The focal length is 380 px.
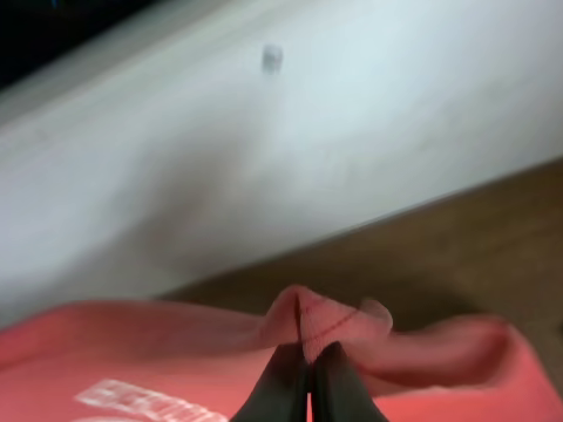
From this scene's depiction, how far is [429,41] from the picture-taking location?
35.1 cm

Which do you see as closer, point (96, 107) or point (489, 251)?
point (96, 107)

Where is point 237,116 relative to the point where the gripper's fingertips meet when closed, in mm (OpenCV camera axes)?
(-52, -133, 305)

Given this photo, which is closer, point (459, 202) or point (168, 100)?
point (168, 100)

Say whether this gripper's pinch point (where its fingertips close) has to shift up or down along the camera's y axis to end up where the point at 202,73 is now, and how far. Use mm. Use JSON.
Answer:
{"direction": "up", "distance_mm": 162}

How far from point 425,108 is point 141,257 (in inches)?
17.96

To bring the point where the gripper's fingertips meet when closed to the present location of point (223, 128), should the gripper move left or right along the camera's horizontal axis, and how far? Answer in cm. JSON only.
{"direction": "left", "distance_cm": 6.8}

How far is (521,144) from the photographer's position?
0.488m

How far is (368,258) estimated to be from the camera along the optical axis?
1.899 ft

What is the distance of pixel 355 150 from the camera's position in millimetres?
460

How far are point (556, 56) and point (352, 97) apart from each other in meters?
0.221

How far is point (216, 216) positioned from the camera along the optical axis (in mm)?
534

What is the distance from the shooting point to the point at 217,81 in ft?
1.197

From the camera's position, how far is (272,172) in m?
0.475

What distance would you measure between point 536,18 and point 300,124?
25.0cm

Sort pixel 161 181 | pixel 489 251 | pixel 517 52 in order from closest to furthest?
pixel 517 52, pixel 161 181, pixel 489 251

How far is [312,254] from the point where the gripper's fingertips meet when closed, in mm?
533

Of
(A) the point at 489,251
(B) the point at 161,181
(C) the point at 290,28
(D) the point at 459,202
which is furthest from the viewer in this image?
(D) the point at 459,202

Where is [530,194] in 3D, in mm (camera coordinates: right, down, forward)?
(359, -24, 520)

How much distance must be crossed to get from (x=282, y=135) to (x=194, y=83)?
0.360 ft

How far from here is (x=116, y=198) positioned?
48.0 cm

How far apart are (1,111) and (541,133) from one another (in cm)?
63.1

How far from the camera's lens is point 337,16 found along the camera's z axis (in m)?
0.324

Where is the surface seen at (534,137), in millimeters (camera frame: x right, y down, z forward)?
(336, -98, 479)

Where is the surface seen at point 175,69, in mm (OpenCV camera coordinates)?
(-96, -129, 353)

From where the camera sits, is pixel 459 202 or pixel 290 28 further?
pixel 459 202

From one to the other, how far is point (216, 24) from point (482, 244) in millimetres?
439
